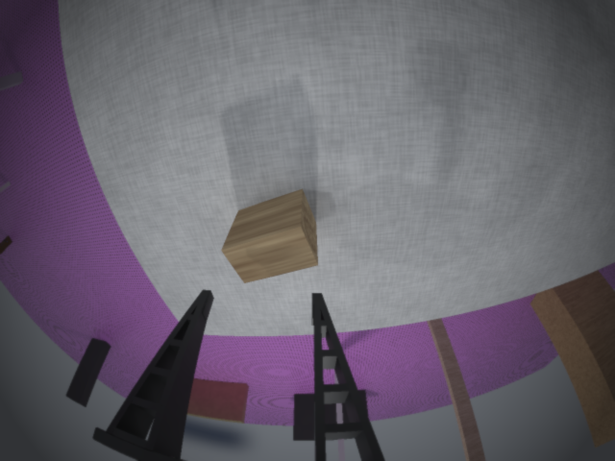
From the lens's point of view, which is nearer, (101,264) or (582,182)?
(582,182)

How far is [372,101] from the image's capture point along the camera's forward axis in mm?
154

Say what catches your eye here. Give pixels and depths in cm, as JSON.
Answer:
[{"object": "block", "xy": [273, 238], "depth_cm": 15.6}]

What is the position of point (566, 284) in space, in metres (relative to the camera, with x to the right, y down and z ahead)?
(2.086, 0.437, 1.256)

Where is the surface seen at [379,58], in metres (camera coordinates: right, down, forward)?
(0.047, -0.113, 0.136)

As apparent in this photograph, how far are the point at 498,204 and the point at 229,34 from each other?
266 millimetres

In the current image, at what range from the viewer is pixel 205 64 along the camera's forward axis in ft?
0.451

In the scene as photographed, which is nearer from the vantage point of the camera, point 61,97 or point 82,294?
point 61,97

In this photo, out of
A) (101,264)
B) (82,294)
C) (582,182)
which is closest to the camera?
(582,182)

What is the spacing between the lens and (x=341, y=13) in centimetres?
11.9

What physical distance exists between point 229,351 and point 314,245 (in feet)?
6.379

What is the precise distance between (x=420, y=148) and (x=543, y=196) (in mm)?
171

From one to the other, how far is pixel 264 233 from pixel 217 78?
0.366 ft

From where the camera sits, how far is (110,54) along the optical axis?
121 mm

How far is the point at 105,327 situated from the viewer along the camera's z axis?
69.23 inches

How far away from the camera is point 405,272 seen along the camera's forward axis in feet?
0.803

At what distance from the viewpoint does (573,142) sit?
0.150 metres

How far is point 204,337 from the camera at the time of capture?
1.669 meters
